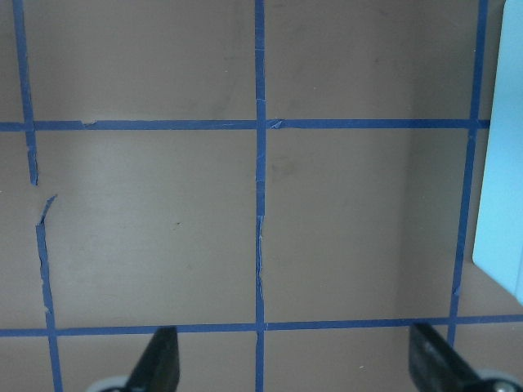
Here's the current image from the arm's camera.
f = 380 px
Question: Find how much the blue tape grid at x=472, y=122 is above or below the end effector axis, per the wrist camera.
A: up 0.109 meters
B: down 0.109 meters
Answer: A: up 0.109 meters

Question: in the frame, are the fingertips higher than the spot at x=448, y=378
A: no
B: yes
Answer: B: yes

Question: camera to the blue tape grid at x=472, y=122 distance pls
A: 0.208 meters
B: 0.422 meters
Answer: B: 0.422 meters

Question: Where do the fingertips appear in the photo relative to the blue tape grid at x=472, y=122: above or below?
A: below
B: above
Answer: A: below

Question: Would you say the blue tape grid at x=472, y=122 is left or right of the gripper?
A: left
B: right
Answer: B: right

